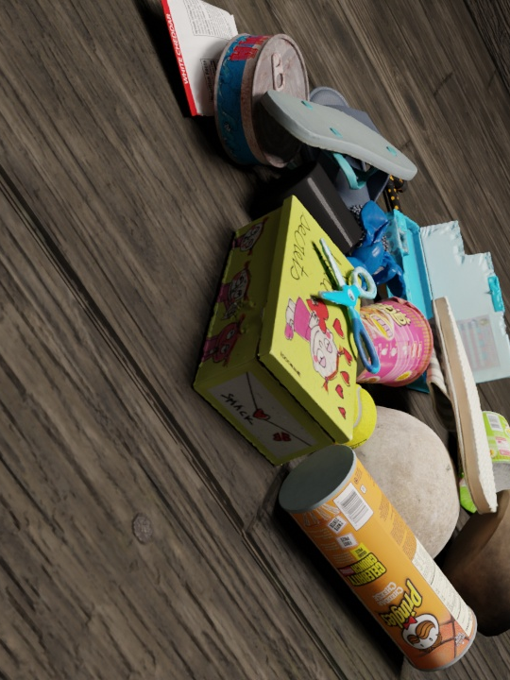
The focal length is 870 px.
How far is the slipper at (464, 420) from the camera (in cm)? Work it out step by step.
Edges: (442, 298), (486, 513)
Actual size across the view ≈ 24.3 cm
Size in the image = √((486 − 442)² + (513 − 298)²) = 219 px
Distance from the camera = focal length × actual size ÷ size in the image = 870 × 24.3 ÷ 219 = 96.5 cm
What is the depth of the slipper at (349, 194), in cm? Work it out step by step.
Edges: (331, 88), (379, 285)
Actual size across the view ≈ 24.7 cm
Size in the image = √((379 − 331)² + (285 − 88)²) = 203 px
Distance from the camera = focal length × actual size ÷ size in the image = 870 × 24.7 ÷ 203 = 105.9 cm
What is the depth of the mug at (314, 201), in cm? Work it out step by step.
Edges: (256, 192), (361, 239)
Actual size across the view ≈ 12.1 cm
Size in the image = √((361 − 256)² + (239 − 192)²) = 115 px
Distance from the camera = focal length × actual size ÷ size in the image = 870 × 12.1 ÷ 115 = 91.5 cm
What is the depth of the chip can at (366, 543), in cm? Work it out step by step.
Edges: (301, 460), (463, 656)
Actual size across the view ≈ 22.3 cm
Size in the image = √((463 − 301)² + (656 − 460)²) = 254 px
Distance from the camera = focal length × actual size ÷ size in the image = 870 × 22.3 ÷ 254 = 76.4 cm
